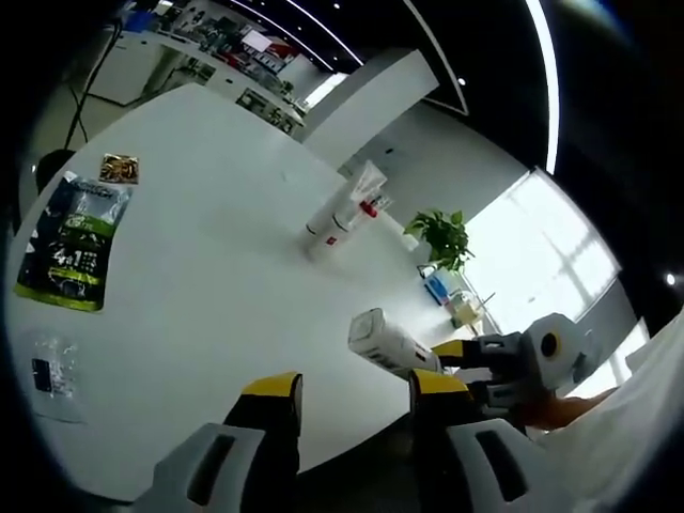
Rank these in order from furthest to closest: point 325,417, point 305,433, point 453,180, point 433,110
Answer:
point 433,110 → point 453,180 → point 325,417 → point 305,433

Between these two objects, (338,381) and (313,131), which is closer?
(338,381)

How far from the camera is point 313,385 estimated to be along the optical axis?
21.3 centimetres

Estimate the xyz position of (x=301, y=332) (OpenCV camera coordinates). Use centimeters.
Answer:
(-5.9, 7.5, 25.4)

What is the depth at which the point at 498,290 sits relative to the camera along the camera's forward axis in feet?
6.961

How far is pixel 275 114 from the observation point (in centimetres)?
328.5

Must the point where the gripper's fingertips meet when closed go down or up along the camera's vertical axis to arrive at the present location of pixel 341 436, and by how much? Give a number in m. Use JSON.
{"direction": "down", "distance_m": 0.123}

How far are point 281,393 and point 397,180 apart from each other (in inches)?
129.27

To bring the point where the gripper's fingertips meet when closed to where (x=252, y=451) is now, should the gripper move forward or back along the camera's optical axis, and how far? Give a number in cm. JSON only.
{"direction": "back", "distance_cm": 7.7}

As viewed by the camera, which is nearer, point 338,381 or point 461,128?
point 338,381

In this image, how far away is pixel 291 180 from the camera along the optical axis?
0.559 metres

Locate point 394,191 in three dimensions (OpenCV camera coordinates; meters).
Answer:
(0.600, -1.092, 2.999)

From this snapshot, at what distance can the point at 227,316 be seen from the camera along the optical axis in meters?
0.188

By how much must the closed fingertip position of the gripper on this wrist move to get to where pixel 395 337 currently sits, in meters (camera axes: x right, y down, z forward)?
(0.031, -0.007, 0.014)

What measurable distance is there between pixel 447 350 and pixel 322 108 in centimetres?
305.1

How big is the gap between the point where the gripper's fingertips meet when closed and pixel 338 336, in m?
0.183

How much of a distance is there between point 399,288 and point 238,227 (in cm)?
49.1

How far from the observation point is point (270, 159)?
0.542 m

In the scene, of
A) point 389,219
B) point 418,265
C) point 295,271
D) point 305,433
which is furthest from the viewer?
point 389,219

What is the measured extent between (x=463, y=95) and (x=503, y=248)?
221.3 centimetres

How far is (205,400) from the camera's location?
121 millimetres

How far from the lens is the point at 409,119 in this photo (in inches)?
120.86

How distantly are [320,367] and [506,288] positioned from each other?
8.301 feet

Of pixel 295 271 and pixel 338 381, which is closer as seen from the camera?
pixel 338 381

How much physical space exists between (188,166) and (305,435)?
0.392 meters

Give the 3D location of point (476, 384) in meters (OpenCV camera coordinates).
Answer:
(0.113, 0.104, 0.164)

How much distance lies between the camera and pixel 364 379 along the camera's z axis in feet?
0.915
